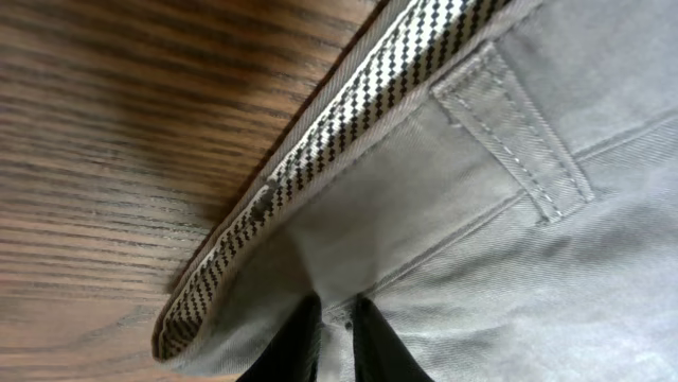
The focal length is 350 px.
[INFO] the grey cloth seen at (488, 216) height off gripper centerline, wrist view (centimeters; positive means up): +2.8
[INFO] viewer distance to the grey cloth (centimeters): 8.6
